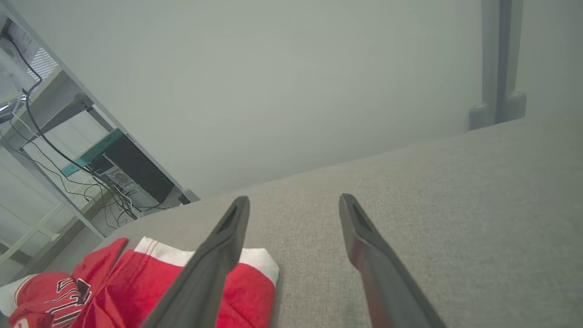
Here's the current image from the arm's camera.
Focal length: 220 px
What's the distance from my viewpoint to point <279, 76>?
19.9in
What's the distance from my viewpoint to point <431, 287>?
6.0in
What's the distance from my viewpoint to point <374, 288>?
2.6in
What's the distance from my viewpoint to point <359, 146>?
22.9in
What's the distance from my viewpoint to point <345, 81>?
19.2in
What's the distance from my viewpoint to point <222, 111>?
23.1in
